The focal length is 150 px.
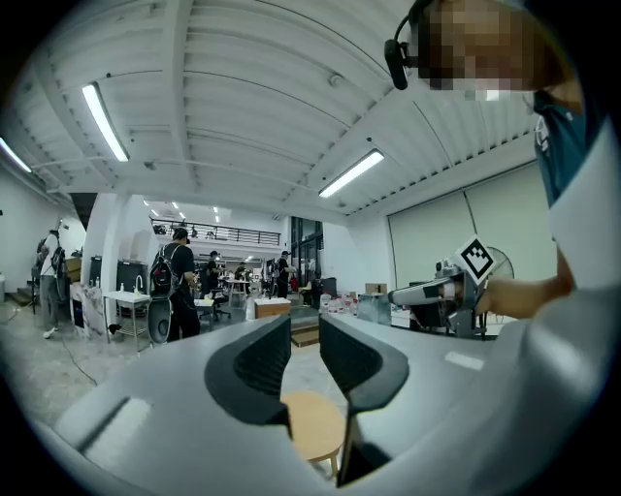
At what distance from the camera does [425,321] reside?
20.2 centimetres

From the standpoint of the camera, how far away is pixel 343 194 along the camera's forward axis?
3.106 metres

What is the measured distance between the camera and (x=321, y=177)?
2.443m

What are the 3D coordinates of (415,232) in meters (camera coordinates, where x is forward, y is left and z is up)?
(2.850, -2.442, 0.293)

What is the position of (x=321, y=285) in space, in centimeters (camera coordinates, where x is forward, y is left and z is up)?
(393.6, -39.4, -108.9)

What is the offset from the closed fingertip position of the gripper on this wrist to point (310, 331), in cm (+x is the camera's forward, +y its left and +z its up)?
(261.2, -6.6, -169.9)

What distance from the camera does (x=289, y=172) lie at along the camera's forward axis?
235.7 centimetres

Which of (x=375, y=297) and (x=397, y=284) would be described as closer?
(x=375, y=297)

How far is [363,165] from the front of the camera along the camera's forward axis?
1.650 meters

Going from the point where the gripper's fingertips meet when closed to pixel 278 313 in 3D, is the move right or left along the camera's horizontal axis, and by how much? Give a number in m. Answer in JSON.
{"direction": "left", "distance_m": 0.523}

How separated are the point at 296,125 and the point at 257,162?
88.4 cm

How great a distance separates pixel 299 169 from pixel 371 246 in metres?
2.595

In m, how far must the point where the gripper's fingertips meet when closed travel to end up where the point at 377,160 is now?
2.010

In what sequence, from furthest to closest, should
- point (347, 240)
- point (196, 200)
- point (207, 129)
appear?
point (347, 240) → point (196, 200) → point (207, 129)

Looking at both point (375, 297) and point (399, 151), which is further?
point (375, 297)

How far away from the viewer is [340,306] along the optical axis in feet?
10.774

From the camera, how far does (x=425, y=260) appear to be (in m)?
2.643

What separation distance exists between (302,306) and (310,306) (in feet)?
0.906

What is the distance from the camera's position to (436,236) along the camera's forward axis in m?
2.477

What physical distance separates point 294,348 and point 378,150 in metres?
3.173

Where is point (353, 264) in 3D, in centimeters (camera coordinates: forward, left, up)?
(407.7, -133.3, -54.9)

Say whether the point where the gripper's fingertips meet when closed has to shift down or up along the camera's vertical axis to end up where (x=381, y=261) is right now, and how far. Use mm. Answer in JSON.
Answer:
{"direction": "down", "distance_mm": 316}

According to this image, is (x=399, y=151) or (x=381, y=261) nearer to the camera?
(x=399, y=151)

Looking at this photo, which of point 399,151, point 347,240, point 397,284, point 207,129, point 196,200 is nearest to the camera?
point 207,129

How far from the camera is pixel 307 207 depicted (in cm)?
360.6

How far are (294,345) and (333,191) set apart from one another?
2.742m

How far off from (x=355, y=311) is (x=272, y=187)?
3264mm
